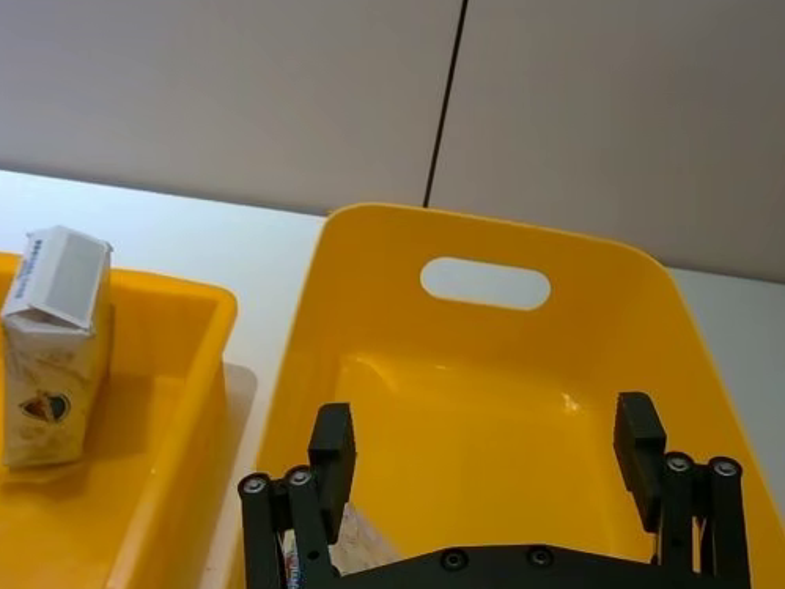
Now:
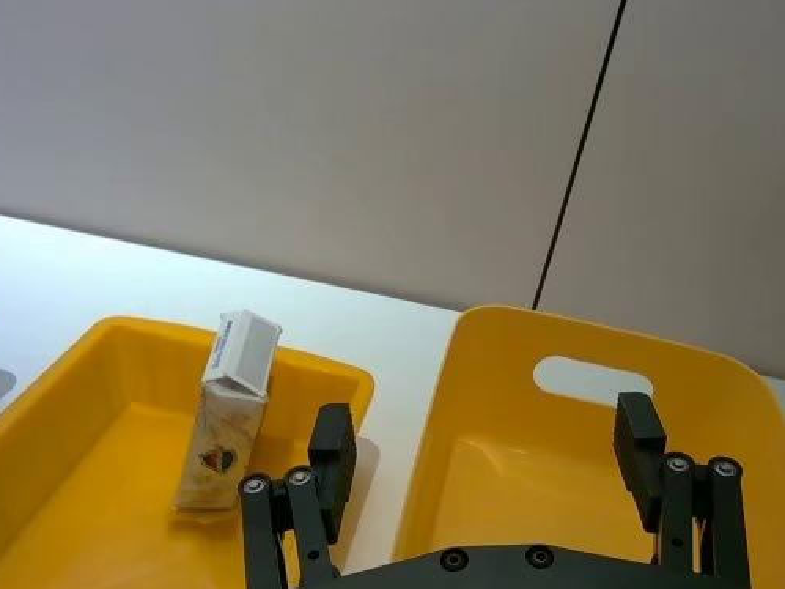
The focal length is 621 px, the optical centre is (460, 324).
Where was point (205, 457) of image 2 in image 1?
[27, 406]
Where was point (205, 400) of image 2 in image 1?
[10, 339]
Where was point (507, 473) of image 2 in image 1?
[403, 389]
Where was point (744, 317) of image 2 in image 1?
[645, 207]
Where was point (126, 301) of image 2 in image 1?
out of view
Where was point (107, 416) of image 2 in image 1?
out of view
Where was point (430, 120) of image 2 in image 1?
out of view
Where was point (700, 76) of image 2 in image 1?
out of view
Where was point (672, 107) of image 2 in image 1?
out of view
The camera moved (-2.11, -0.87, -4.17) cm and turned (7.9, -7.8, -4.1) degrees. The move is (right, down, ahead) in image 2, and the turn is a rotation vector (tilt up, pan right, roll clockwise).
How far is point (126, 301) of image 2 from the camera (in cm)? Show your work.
Match in image 1: out of view, so can't triangulate
Depth: about 50.7 cm
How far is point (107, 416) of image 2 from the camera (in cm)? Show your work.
Match in image 1: out of view, so can't triangulate
Depth: about 39.9 cm
